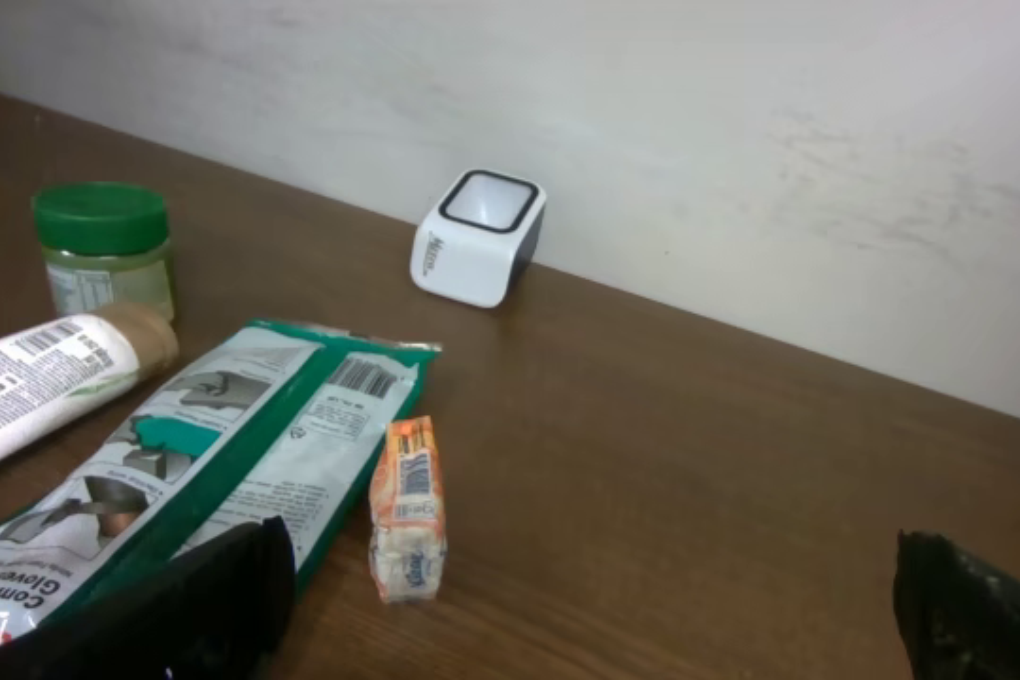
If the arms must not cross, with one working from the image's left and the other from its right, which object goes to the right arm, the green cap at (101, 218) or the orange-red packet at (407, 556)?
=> the orange-red packet
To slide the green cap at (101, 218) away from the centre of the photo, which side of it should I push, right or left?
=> right
